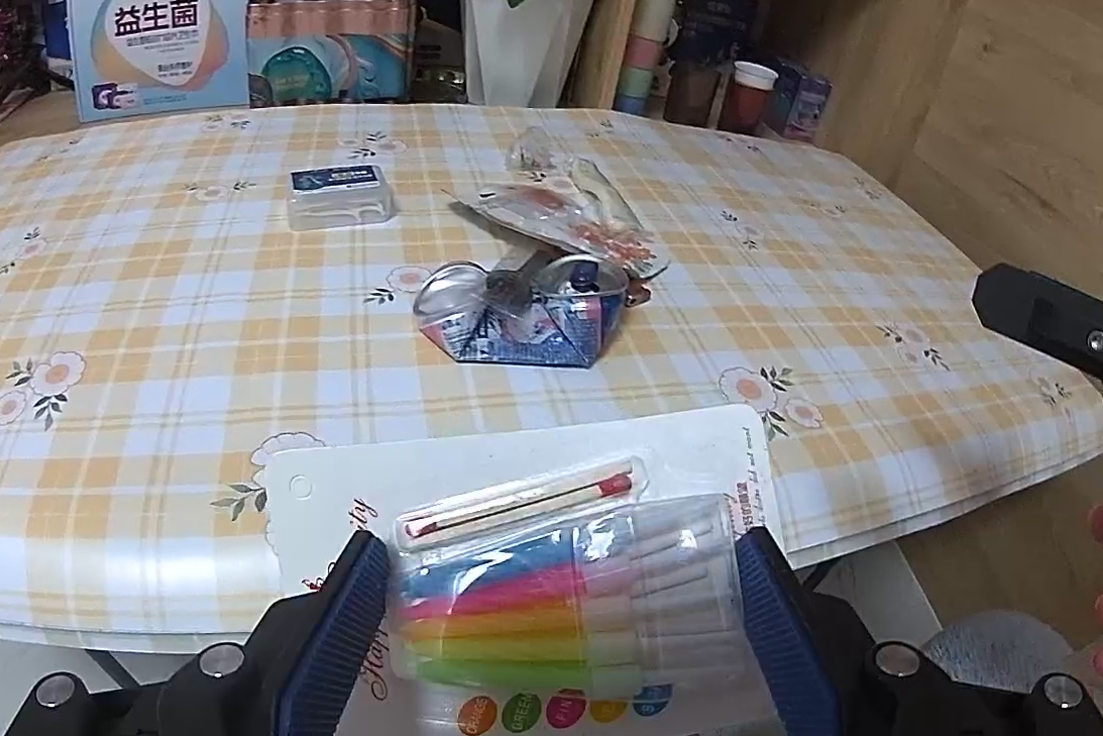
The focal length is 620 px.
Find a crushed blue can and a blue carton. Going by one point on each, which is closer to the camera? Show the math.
Crushed blue can: at (574, 302), depth ≈ 35.3 cm
Blue carton: at (154, 15), depth ≈ 55.9 cm
Depths: 35.3 < 55.9
Closer: crushed blue can
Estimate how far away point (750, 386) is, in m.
0.380
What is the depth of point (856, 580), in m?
0.868
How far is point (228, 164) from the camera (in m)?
0.492
